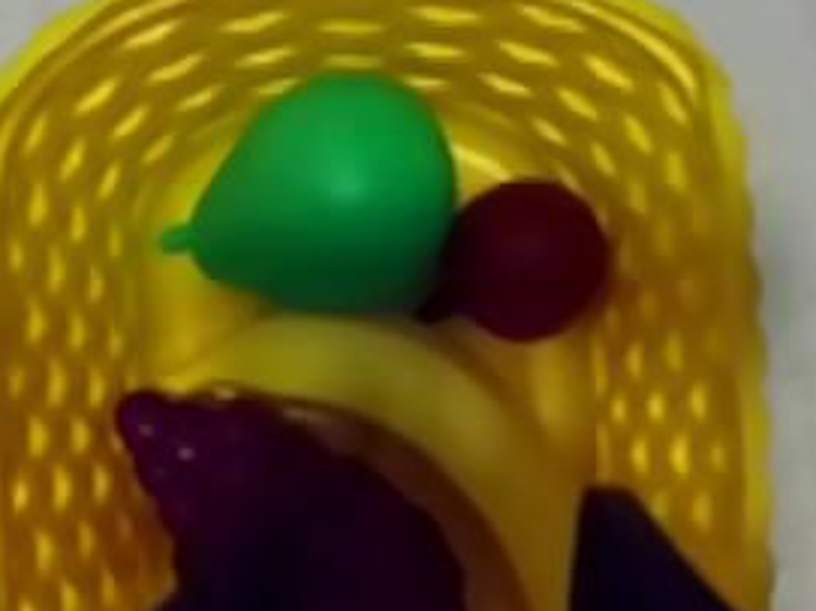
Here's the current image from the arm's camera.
**Question:** Horizontally in the camera view, the space between the banana and the pear lies on which side of the pear, left or right?
**Answer:** right

**Question:** Counting sideways only, which of the banana or the pear sits farther from the right side of the frame?
**Answer:** the pear

